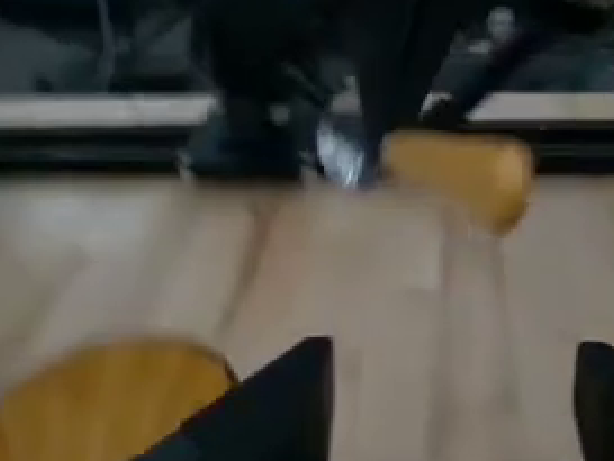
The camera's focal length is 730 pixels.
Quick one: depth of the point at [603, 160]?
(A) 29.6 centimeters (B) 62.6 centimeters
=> B
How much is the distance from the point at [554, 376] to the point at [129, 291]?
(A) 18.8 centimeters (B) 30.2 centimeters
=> B
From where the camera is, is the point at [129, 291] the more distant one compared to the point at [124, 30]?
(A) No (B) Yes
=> A
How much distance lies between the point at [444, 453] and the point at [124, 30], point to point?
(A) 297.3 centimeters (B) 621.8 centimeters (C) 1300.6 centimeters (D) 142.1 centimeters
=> A
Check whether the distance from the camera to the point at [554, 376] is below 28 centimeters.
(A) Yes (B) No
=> B
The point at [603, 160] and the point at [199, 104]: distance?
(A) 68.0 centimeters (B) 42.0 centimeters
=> B
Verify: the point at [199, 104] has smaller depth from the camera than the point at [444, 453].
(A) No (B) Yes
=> A
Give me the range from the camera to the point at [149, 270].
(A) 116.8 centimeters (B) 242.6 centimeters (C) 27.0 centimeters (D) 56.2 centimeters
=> D
